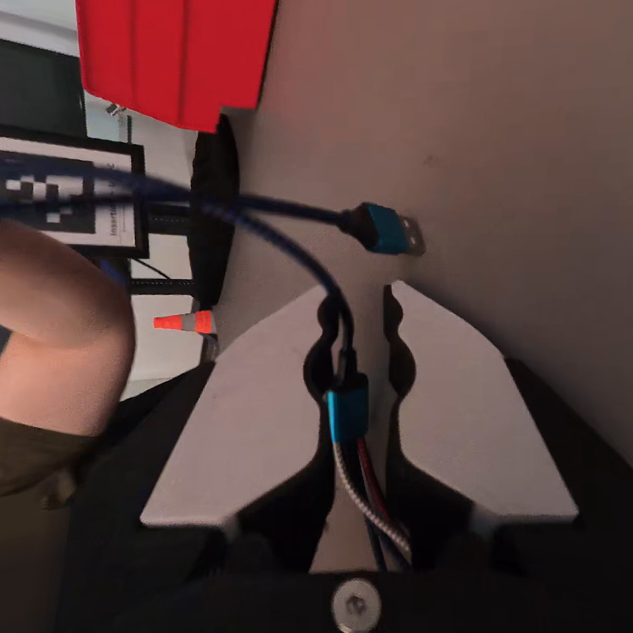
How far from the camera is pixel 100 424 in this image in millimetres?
464

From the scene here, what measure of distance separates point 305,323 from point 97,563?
0.063 meters

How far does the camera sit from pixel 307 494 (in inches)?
2.82

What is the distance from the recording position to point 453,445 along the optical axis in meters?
0.073

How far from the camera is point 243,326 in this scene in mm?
356

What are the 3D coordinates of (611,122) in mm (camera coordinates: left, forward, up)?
(-59, 78, 39)

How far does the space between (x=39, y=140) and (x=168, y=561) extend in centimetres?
100.0

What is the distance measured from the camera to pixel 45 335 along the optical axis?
377 mm

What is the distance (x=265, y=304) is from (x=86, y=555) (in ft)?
0.784

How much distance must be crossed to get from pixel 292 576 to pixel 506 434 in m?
0.044

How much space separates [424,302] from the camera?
11.4 centimetres

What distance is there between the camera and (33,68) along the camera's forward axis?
1.203 m

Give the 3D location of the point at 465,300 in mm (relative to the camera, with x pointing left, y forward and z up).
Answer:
(-44, 117, 5)

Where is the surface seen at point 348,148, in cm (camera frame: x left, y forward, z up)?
(-1.5, 18.1, 7.2)

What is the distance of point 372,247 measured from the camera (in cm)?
12.9

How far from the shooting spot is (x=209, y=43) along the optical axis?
25.9 cm
